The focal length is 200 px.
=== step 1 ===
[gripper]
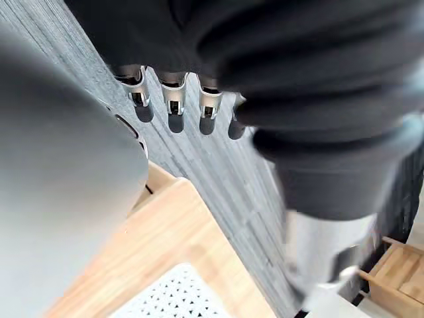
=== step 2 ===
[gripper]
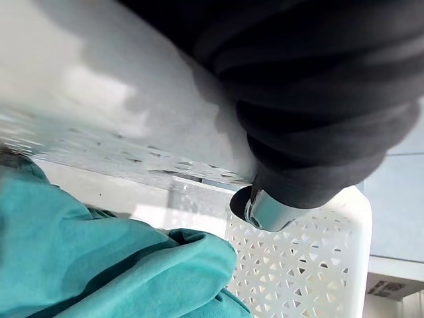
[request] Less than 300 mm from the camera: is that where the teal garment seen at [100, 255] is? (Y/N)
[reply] Y.
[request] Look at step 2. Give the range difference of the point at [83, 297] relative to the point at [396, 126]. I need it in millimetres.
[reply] 57 mm.
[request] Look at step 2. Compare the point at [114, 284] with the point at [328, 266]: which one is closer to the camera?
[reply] The point at [114, 284].
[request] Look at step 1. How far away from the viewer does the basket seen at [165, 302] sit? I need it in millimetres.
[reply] 236 mm.
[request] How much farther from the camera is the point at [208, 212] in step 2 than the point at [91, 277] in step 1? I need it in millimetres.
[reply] 77 mm.
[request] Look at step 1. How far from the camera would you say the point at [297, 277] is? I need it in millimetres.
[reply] 134 mm.
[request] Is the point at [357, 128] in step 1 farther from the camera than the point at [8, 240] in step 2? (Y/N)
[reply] N.
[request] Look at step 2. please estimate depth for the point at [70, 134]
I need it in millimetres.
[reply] 74 mm.
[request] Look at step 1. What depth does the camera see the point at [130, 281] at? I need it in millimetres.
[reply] 231 mm.
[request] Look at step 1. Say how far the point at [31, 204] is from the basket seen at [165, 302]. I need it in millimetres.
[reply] 193 mm.
